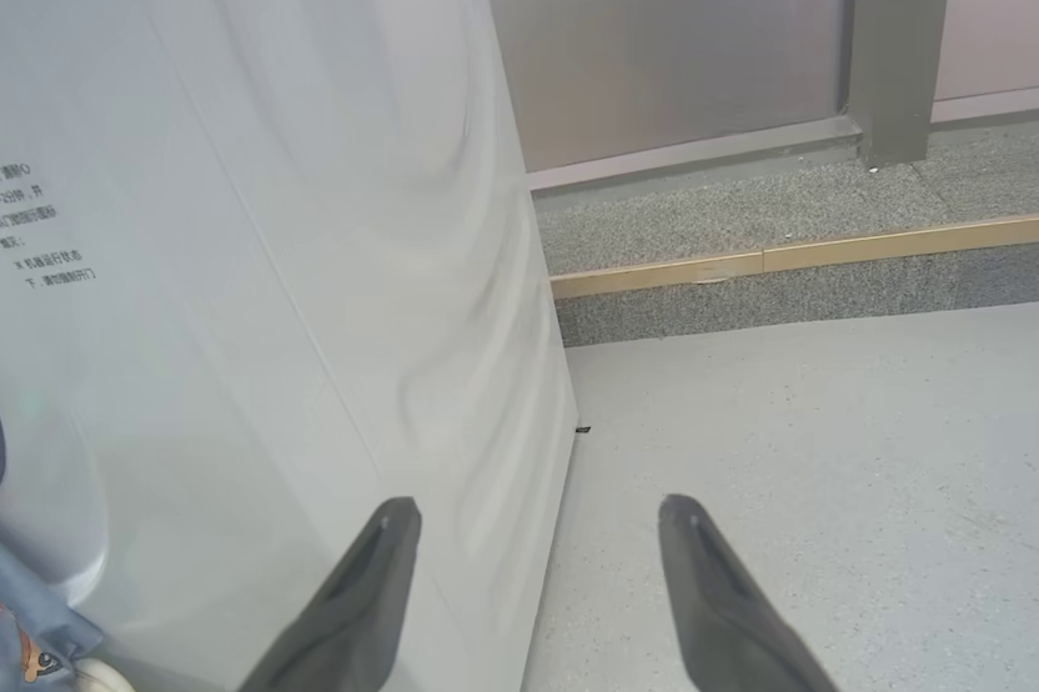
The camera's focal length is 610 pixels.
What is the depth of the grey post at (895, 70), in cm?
83.4
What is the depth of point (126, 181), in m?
0.18
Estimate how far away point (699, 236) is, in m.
0.85
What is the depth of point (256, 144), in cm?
23.7
